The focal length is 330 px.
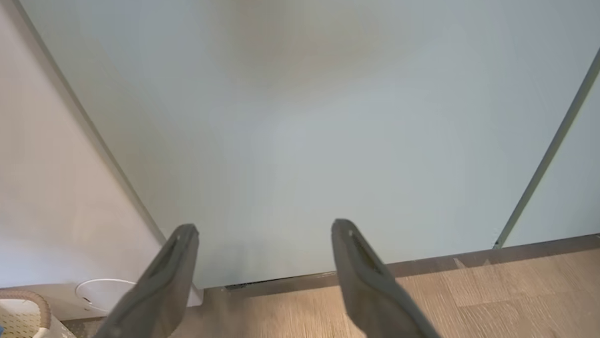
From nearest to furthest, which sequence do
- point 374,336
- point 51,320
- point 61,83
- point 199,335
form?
point 374,336
point 61,83
point 51,320
point 199,335

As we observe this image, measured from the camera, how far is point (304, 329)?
1.544 feet

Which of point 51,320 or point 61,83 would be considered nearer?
point 61,83

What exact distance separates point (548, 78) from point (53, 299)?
62.6 cm

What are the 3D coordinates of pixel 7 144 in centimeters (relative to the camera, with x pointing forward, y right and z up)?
(24.8, -24.6, 2.2)

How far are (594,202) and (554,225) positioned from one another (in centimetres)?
5.0

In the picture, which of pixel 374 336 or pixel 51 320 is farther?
pixel 51 320

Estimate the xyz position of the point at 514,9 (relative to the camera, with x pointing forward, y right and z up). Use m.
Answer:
(0.243, 0.149, 0.111)

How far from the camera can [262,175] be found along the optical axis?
31.1 cm

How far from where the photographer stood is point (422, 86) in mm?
273

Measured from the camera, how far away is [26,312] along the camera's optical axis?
0.393 metres

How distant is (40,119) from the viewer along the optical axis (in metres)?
0.239

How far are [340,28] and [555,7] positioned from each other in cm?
15.4

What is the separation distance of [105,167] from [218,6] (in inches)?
6.90

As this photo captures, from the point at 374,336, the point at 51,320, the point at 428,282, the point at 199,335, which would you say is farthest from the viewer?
the point at 428,282

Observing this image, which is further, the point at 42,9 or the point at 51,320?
the point at 51,320

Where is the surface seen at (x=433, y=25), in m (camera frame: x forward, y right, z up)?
(0.241, 0.093, 0.100)

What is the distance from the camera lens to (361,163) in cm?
32.0

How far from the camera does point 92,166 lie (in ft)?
0.904

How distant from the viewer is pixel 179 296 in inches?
3.17

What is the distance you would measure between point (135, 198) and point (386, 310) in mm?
309

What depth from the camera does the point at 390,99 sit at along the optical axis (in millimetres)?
276

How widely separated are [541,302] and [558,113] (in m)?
0.317
